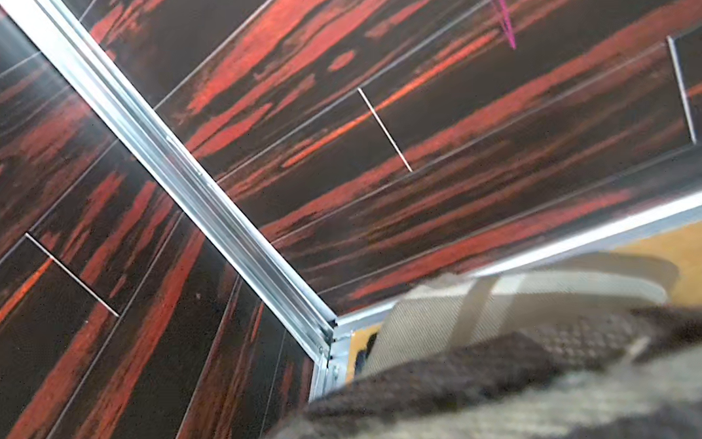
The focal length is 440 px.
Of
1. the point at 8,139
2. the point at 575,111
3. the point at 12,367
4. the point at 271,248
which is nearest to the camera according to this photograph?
the point at 12,367

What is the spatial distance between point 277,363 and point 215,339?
115 mm

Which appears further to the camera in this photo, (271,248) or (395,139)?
(271,248)

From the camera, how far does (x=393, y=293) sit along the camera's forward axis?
2.082 ft

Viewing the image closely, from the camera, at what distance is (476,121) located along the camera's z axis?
1.560 ft

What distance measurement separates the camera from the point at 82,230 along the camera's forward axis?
392 millimetres

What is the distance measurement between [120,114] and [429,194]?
1.180ft

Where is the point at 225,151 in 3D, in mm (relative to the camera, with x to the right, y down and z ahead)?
(-152, -76, 516)

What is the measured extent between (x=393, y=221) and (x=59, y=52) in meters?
0.415

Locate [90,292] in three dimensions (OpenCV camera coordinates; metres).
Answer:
(-0.249, 0.065, 0.375)

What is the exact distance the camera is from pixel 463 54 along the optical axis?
0.435m

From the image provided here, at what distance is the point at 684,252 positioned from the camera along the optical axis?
456 mm

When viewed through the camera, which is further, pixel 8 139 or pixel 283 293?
pixel 283 293

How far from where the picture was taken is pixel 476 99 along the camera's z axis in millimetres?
461

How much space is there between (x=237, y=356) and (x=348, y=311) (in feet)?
0.663

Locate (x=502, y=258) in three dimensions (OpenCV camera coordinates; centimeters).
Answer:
(17.2, 4.7, 57.8)

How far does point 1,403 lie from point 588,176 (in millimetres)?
562

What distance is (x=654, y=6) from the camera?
40.7 cm

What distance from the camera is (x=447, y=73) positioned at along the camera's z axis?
0.446 meters

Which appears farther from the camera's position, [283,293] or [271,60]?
[283,293]

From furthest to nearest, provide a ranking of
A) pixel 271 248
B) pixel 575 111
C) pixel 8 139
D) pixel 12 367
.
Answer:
pixel 271 248, pixel 575 111, pixel 8 139, pixel 12 367

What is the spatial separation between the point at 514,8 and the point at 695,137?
20.1 cm

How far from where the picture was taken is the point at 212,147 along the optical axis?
20.13 inches
